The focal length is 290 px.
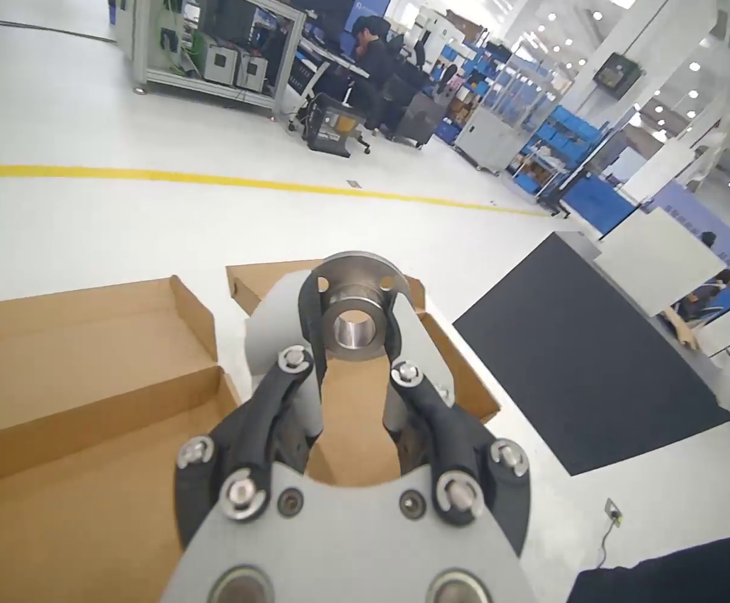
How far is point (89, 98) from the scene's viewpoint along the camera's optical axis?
71.66 inches

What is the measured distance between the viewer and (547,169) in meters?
5.659

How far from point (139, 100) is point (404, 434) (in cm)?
314.7

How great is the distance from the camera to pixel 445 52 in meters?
3.856

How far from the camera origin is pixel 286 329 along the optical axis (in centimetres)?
10.1

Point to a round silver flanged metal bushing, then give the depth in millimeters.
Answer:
(352, 332), 138 millimeters

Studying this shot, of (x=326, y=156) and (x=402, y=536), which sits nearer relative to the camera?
(x=402, y=536)

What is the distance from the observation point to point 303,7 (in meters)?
2.398

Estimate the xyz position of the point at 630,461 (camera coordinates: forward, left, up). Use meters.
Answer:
(1.919, -1.848, -1.111)

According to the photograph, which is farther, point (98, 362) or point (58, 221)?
point (58, 221)

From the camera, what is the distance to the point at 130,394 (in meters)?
0.272

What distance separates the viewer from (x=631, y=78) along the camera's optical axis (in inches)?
182.71

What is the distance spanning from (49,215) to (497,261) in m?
3.457

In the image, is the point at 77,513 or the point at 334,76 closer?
the point at 77,513

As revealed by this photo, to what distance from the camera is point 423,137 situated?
444.5 centimetres

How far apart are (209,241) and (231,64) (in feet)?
6.758

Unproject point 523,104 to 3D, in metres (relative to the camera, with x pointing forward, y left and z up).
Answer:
(4.963, -2.789, 3.451)

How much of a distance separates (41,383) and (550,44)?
8.181 metres
